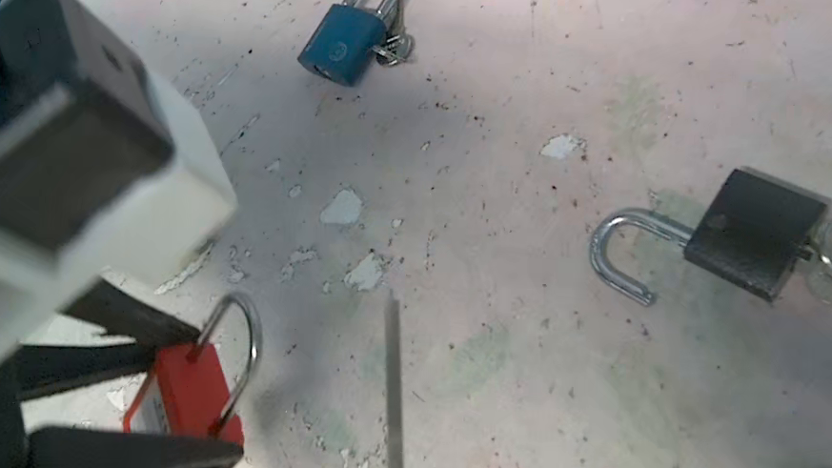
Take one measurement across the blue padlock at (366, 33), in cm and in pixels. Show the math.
Actual size: about 4.5 cm
Opposite edges: (338, 3), (394, 64)
Size in the image = sqrt((394 - 338)^2 + (64 - 3)^2) = 83 px
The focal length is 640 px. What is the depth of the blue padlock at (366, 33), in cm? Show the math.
Distance = focal length * actual size / size in the image = 640 * 4.5 / 83 = 34.7 cm
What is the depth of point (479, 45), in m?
0.299
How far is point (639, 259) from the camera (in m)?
0.225
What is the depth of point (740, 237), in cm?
20.1
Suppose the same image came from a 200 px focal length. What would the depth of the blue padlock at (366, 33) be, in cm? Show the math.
Distance = focal length * actual size / size in the image = 200 * 4.5 / 83 = 10.8 cm
